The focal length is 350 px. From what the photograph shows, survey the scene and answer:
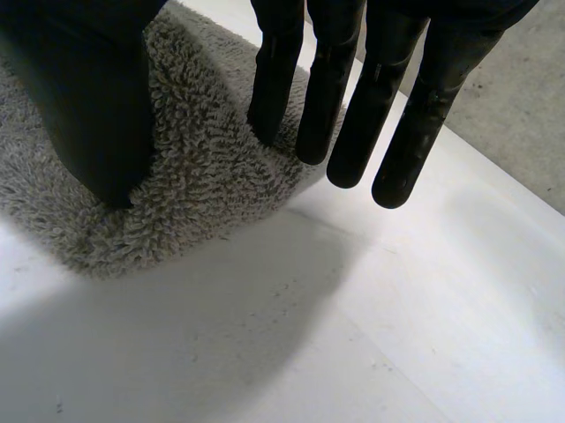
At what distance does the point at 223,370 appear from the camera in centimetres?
10.9

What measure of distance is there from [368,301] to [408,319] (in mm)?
23

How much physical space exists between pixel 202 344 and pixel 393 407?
0.076 meters

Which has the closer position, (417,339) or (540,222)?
(417,339)

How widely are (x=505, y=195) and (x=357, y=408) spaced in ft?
1.401

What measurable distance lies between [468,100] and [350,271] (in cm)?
52.6

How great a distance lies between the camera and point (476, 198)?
36.5 cm

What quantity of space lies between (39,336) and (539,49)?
2.167ft

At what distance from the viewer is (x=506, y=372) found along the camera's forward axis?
0.176m

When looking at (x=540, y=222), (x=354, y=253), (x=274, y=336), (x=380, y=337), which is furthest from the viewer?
(x=540, y=222)

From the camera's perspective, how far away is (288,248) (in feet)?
0.543

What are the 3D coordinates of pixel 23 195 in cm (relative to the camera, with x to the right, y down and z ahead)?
(-8.4, -0.4, 11.3)

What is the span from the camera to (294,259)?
162 mm

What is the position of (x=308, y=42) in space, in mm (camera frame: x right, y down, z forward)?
(43, -248, 516)

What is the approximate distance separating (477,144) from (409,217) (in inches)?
16.54

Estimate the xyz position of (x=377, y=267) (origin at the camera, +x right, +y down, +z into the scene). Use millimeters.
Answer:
(53, 32, 189)

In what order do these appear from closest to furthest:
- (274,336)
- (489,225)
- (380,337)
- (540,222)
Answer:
(274,336) < (380,337) < (489,225) < (540,222)

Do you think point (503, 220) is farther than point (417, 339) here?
Yes

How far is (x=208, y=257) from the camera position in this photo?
13.9cm

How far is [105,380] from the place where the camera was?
9.3 cm

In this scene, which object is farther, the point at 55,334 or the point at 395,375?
the point at 395,375

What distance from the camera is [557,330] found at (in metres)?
0.235

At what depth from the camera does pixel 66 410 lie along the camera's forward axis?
85mm
